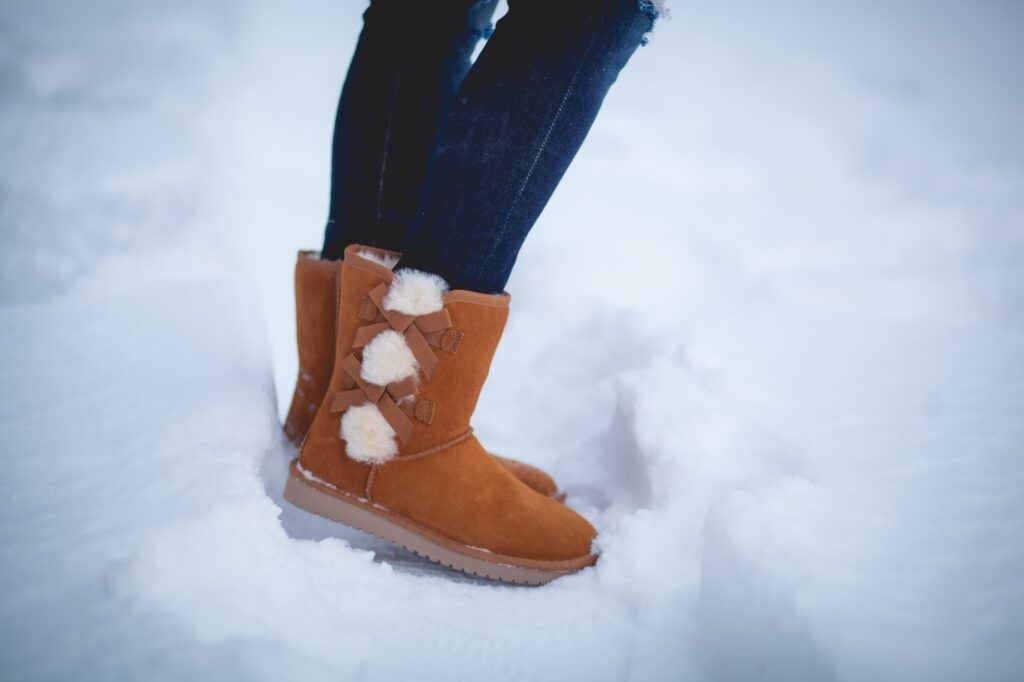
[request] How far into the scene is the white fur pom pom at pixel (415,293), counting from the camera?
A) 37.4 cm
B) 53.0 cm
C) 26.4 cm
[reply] B)
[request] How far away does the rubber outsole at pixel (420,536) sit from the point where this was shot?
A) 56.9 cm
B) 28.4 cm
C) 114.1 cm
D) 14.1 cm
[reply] A)
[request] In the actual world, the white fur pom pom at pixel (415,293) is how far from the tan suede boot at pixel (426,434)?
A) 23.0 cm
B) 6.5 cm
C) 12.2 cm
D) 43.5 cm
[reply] C)
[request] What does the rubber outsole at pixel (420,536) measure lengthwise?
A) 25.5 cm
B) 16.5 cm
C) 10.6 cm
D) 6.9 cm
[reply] A)
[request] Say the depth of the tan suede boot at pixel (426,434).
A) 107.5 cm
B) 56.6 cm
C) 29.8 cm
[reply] B)
